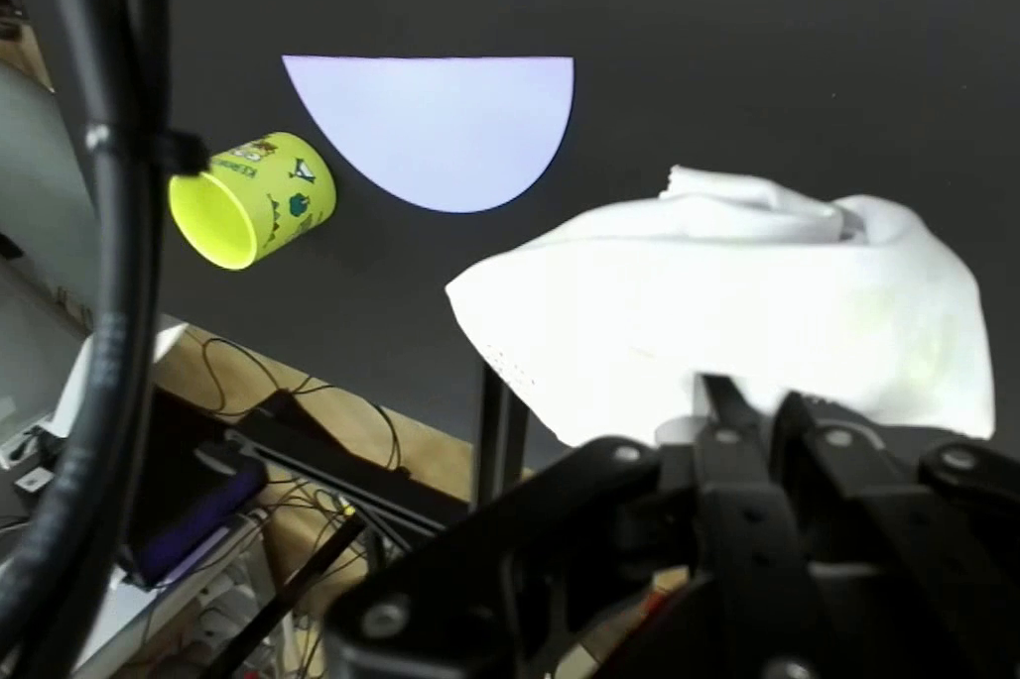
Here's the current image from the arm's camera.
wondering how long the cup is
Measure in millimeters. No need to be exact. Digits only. 127
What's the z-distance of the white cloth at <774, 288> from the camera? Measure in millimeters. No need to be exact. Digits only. 157
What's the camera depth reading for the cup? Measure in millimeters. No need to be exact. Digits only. 561
